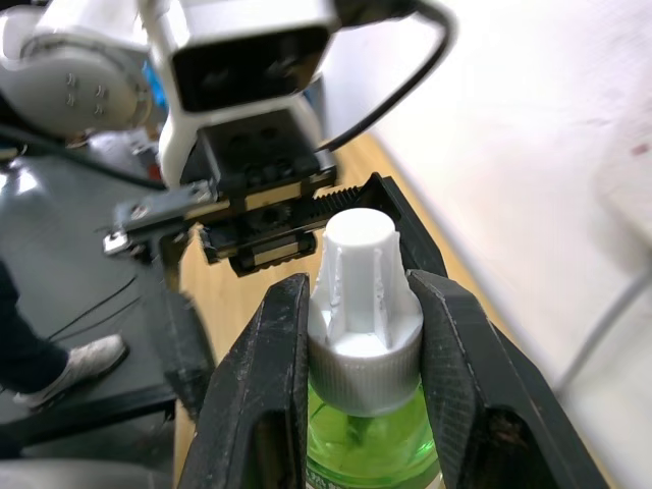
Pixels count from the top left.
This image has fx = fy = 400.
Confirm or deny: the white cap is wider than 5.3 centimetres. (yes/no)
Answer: No
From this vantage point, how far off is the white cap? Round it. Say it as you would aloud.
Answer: Eight centimetres
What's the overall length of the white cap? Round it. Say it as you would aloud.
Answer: Four centimetres
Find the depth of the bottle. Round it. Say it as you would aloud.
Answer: Nine centimetres
